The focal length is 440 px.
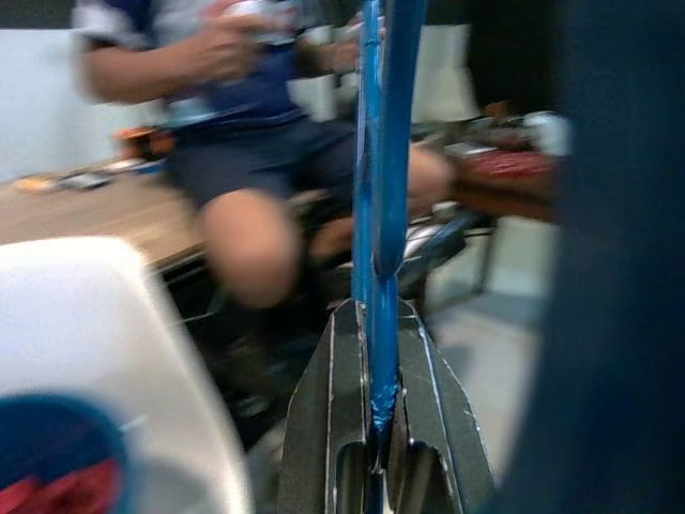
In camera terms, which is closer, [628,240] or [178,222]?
[628,240]

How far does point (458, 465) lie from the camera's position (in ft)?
0.221

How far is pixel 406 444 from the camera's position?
0.069 meters

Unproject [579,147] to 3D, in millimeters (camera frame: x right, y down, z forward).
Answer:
(36, -17, 66)

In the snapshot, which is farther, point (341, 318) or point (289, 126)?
point (289, 126)

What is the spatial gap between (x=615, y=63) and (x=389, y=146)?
1.32 inches

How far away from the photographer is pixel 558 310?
0.226ft

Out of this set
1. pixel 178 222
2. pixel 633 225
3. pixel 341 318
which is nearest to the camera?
pixel 633 225

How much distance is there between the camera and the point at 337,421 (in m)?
0.068

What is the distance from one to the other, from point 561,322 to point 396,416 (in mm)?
31

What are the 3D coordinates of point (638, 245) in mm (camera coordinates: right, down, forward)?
(41, -2, 60)

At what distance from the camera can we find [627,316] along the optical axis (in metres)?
0.061

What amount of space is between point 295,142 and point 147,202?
13.67 inches

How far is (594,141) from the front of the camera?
2.51 inches

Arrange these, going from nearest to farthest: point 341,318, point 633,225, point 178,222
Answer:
point 633,225 → point 341,318 → point 178,222

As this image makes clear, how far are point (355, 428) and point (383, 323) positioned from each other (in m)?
0.018

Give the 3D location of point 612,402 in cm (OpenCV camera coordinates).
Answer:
(3.9, 2.1, 6.3)

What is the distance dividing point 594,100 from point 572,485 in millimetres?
58

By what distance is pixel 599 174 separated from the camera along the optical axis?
64 millimetres

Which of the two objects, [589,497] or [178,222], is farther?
[178,222]

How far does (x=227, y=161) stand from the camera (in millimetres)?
885

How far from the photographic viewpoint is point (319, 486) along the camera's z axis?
61 mm
